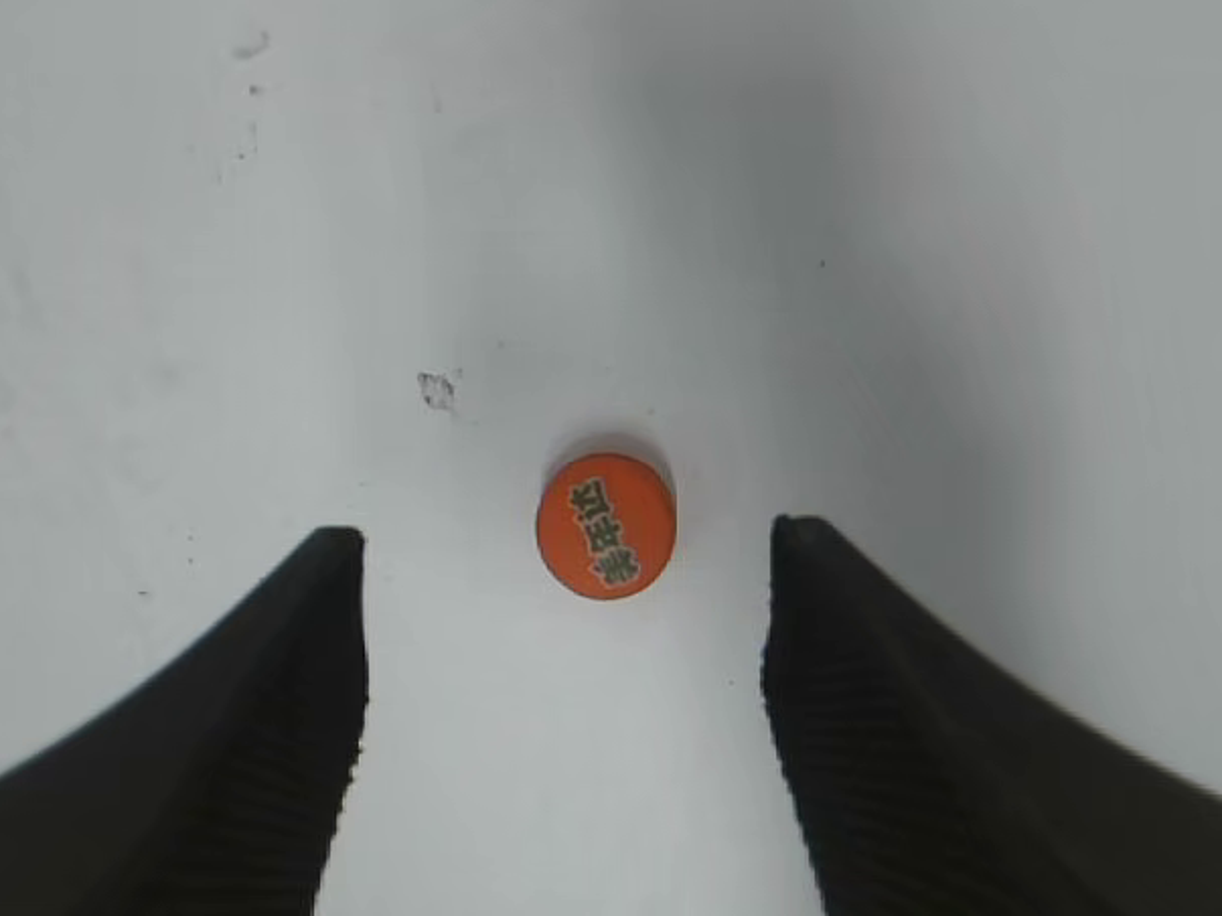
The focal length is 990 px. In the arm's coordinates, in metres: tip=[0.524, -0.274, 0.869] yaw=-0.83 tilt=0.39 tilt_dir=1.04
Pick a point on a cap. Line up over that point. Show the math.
Cap: pixel (606, 525)
Where the gripper would land: (605, 503)
Gap right in the image: about 0.000 m
Gap up in the image: about -0.004 m
Image right, in the arm's axes = (cos(yaw), sin(yaw)) = (cos(-0.83), sin(-0.83)) = (0.675, -0.738)
Image up, in the arm's axes = (-sin(yaw), cos(yaw)) = (0.738, 0.675)
Move = gap right * image right + gap up * image up = 0.000 * (0.675, -0.738) + (-0.004) * (0.738, 0.675) = (-0.003, -0.003) m
Goal = tip + move = (0.524, -0.274) + (-0.003, -0.003) = (0.521, -0.277) m
Length of the move = sqrt((-0.003)^2 + (-0.003)^2) = 0.004 m
Lined up before moving (within 0.02 m)? 0.004 < 0.02, so yes
